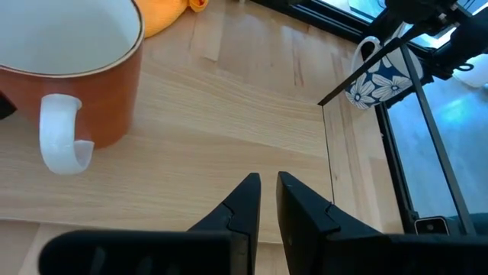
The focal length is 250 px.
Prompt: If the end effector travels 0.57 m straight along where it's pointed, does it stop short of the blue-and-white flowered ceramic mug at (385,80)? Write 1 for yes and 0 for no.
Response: 0

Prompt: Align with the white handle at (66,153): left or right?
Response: Left, judging by the image.

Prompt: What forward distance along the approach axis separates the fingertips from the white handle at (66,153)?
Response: 1 in.

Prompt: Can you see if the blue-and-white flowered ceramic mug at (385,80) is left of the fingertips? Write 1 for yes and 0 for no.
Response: 0

